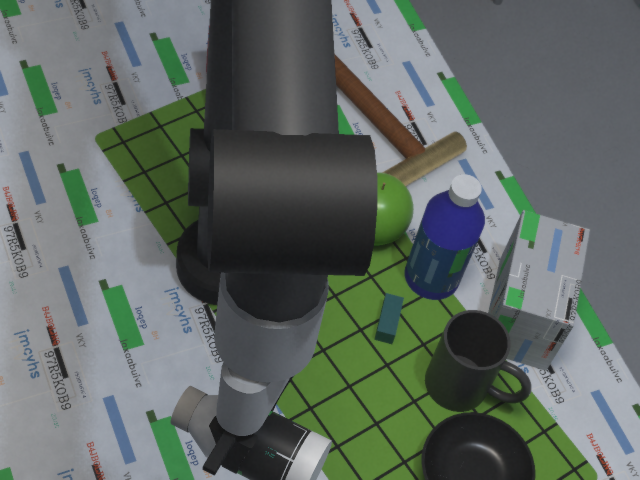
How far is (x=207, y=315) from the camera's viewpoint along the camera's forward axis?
4.015 ft

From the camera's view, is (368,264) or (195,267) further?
(195,267)

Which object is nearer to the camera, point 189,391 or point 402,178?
point 189,391

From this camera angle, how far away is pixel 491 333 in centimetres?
117.2

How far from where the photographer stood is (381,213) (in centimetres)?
124.1

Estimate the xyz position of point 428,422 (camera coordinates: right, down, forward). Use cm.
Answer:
(10.9, 18.4, 118.7)

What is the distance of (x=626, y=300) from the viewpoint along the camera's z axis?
7.299 feet

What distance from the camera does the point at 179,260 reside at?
121.8 centimetres

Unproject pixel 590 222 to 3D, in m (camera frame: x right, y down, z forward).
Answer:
(0.532, -0.034, 2.316)

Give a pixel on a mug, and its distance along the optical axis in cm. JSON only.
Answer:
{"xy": [476, 349], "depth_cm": 120.8}

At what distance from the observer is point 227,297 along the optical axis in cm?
65.5

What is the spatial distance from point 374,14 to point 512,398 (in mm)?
560

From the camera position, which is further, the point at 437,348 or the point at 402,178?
the point at 402,178

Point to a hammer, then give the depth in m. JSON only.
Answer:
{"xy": [398, 132], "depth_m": 1.359}

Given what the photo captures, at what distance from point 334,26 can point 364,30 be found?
38mm

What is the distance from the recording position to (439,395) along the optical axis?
1186mm

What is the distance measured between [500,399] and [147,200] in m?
0.437

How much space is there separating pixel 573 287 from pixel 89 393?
492 millimetres

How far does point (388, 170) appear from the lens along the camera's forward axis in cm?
132.8
